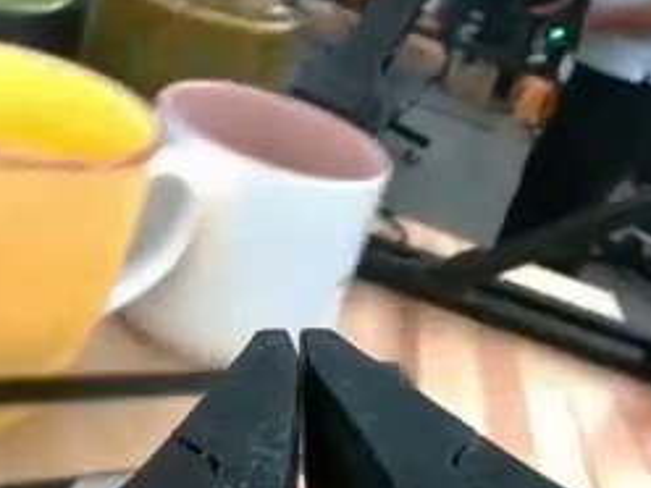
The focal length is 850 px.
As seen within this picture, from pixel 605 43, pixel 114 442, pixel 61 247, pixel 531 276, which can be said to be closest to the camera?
pixel 61 247

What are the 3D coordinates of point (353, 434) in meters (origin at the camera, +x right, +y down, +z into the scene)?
(0.002, 0.017, 0.078)

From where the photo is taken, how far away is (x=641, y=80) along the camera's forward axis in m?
2.232

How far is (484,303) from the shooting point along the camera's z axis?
0.843 meters

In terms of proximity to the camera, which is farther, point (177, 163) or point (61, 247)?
point (177, 163)

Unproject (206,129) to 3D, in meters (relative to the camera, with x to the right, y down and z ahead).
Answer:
(-0.053, -0.050, 0.367)

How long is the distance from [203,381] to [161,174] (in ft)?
0.234

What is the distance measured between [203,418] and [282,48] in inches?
13.91

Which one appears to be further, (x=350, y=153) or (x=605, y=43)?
(x=605, y=43)

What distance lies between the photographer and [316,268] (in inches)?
12.98

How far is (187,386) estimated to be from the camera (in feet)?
0.916

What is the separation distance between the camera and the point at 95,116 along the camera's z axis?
272 millimetres

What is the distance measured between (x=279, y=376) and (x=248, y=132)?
0.299 metres

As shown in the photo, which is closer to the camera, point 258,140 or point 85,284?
point 85,284

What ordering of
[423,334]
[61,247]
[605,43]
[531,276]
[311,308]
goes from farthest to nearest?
[605,43] > [531,276] > [423,334] > [311,308] > [61,247]

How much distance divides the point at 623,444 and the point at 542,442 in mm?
84

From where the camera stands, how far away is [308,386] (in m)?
0.091

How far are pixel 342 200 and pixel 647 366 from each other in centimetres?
60.4

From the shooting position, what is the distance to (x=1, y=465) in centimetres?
25.8

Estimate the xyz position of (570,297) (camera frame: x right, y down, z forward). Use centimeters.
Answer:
(25.7, 5.6, 94.7)

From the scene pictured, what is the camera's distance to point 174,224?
30.3 centimetres

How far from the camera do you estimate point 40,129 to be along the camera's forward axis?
0.275 meters

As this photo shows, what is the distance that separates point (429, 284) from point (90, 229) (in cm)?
62.7
